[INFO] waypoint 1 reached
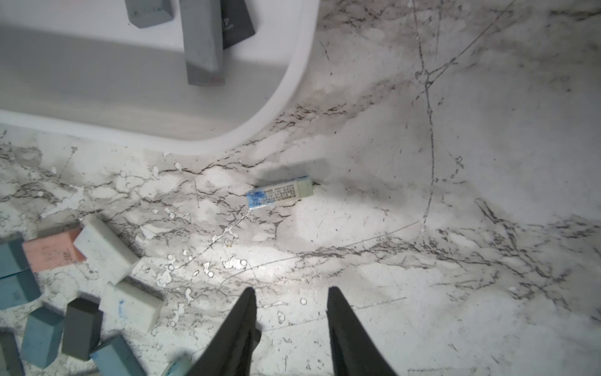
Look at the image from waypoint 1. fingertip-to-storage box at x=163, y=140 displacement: Left: 2.1 in, up: 2.5 in, forward: 0.8 in
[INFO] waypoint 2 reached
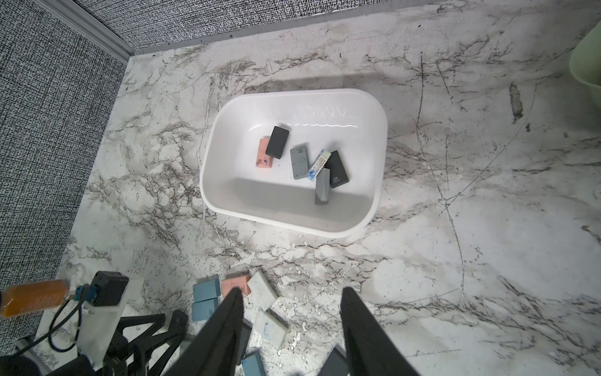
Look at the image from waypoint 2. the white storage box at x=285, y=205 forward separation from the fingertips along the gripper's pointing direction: 8.3 in
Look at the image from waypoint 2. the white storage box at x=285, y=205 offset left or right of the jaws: Left: 0.5 in
